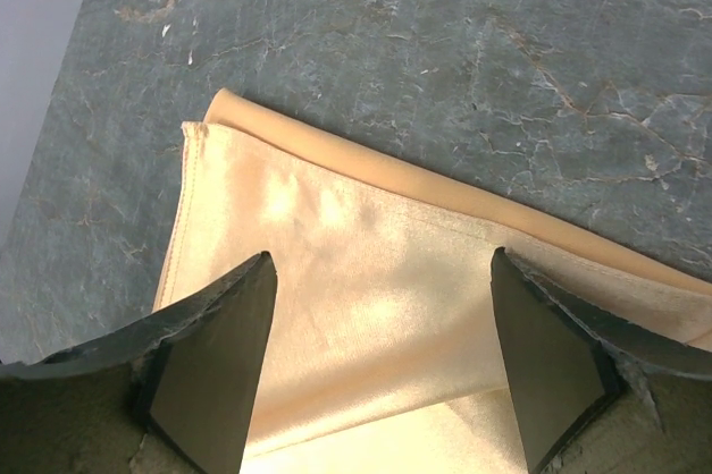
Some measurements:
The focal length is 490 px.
The distance separating the cloth near (x=384, y=395) from the fingertips is 2.3 inches.
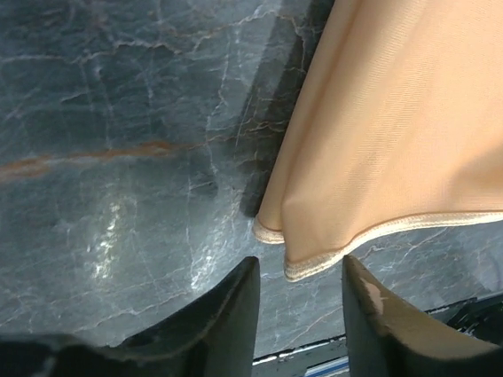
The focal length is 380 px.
The distance separating the cloth near (x=459, y=90) from the fingertips is 3.9 inches.
